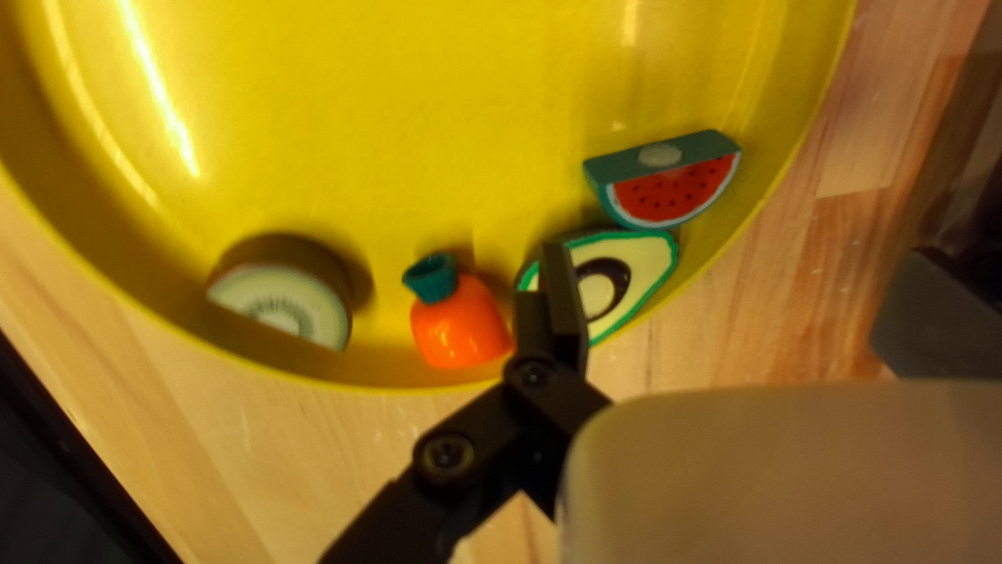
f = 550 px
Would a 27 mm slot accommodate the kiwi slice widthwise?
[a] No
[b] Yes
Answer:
[a]
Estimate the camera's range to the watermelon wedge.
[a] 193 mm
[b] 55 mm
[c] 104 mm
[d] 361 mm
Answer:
[a]
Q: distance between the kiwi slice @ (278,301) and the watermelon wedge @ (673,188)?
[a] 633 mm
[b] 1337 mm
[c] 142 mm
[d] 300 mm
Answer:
[c]
